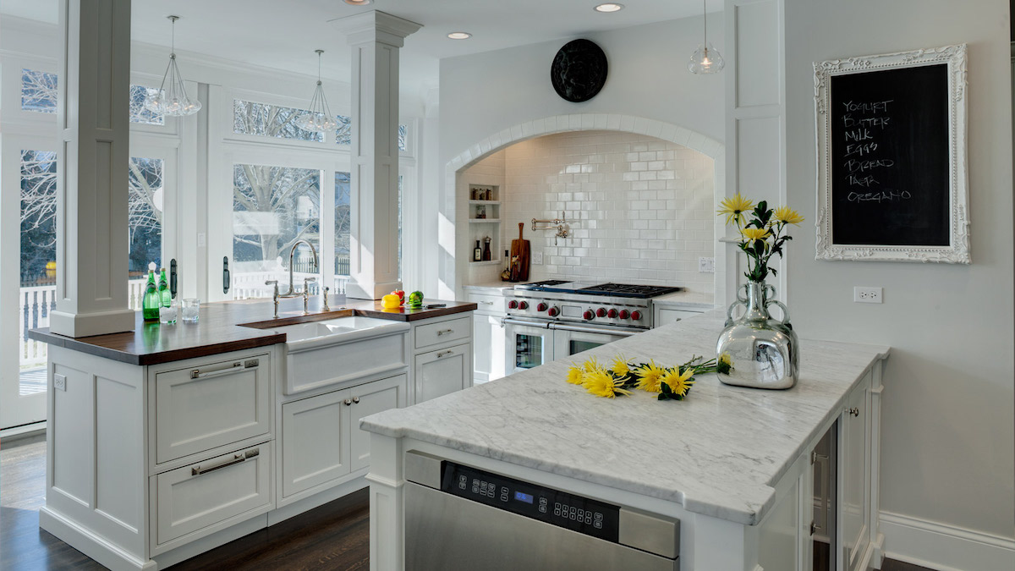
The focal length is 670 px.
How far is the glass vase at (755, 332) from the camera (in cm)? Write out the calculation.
Edge pixels: (757, 282), (757, 388)
Actual size ≈ 33.6 cm
Size in pixels = 388 - 282 = 106 px
Distance from the camera = focal length × actual size / size in pixels = 670 × 33.6 / 106 = 212.4 cm
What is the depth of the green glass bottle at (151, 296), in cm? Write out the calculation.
Edge pixels: (150, 269), (150, 322)
Actual size ≈ 27.4 cm
Size in pixels = 322 - 269 = 53 px
Distance from the camera = focal length × actual size / size in pixels = 670 × 27.4 / 53 = 346.4 cm
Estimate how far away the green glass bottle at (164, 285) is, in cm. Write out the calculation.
Edge pixels: (161, 267), (166, 307)
Actual size ≈ 20.7 cm
Size in pixels = √((166 - 161)² + (307 - 267)²) = 40 px
Distance from the camera = focal length × actual size / size in pixels = 670 × 20.7 / 40 = 346.7 cm
